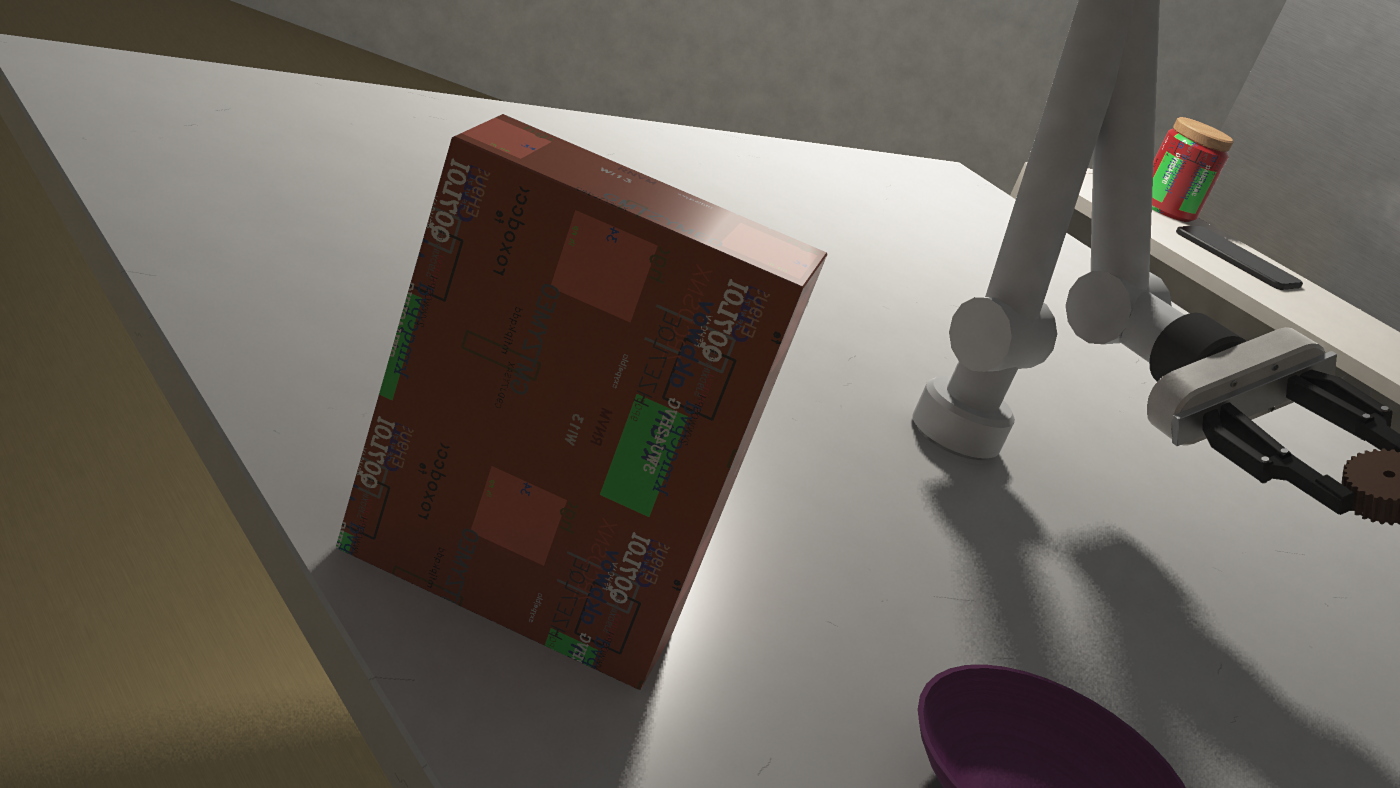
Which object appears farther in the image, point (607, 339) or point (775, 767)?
point (775, 767)

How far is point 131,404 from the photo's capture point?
6.935 feet

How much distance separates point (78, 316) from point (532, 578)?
5.797 feet

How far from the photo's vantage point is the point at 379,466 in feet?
2.42

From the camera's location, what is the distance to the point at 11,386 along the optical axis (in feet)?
6.74

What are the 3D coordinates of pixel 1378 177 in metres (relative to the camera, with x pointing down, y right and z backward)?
(-0.306, 0.957, -2.141)

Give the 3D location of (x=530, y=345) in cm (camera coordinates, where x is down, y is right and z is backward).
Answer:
(-2.2, -7.8, -69.4)

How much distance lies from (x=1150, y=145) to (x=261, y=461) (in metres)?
0.65

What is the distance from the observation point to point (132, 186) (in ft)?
3.45

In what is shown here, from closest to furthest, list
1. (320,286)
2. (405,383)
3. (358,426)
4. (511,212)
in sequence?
(511,212), (405,383), (358,426), (320,286)

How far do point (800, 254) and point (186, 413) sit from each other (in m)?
0.38

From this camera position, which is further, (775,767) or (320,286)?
(320,286)

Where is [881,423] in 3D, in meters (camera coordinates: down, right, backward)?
(0.022, 0.135, -1.130)

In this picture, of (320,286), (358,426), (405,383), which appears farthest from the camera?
(320,286)

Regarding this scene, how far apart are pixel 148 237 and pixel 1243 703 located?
758mm

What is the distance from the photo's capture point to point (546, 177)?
66.4 centimetres

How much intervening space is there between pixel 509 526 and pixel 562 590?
4.0 cm

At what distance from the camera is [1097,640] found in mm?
948

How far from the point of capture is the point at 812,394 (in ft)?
3.72

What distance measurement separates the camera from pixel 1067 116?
3.431ft

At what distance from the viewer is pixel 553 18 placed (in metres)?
3.84

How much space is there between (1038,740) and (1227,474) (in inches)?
21.94
